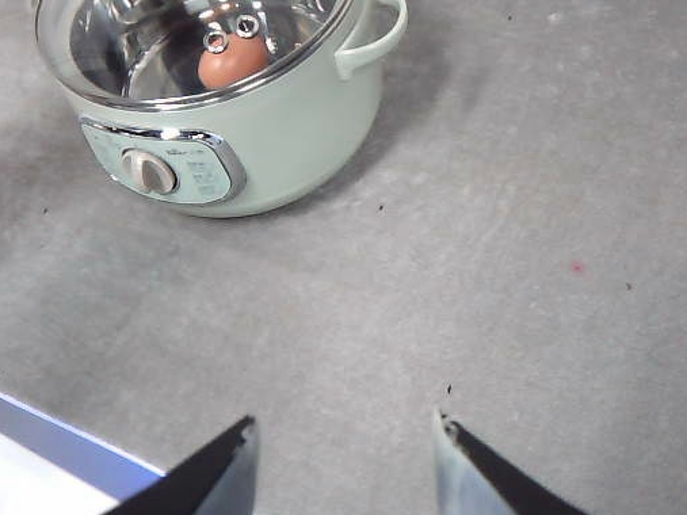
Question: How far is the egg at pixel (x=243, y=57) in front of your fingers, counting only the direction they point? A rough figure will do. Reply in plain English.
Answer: The remaining forward travel before the fingers are even with the egg at pixel (x=243, y=57) is 41 cm.

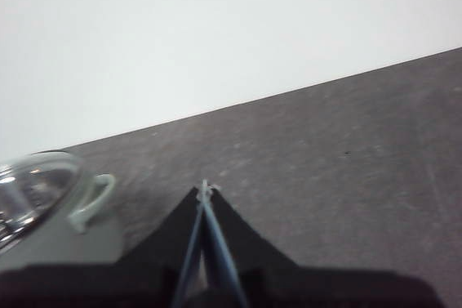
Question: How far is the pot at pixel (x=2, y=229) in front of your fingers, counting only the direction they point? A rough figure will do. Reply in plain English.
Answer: The remaining forward travel before the fingers are even with the pot at pixel (x=2, y=229) is 29 cm.

